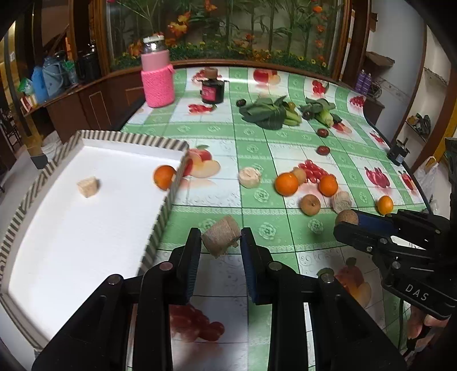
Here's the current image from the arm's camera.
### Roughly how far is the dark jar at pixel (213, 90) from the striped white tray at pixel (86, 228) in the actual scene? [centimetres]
38.1

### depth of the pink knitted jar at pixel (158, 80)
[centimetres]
33.3

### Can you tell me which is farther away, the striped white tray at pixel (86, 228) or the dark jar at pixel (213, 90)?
dark jar

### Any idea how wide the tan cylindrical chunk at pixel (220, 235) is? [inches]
1.0

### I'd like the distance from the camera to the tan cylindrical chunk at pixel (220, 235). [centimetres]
10.9

